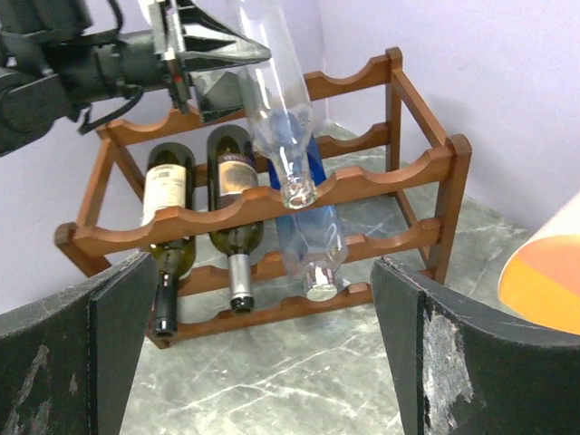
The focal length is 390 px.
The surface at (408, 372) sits 11.0 cm from the camera.
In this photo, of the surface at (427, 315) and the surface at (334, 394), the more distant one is the surface at (334, 394).
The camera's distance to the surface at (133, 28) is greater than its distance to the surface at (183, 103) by 18.5 cm.
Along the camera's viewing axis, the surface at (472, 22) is 52.4 cm out.
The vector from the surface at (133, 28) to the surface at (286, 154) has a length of 39.0 cm.
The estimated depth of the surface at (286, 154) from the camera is 34.2 cm.
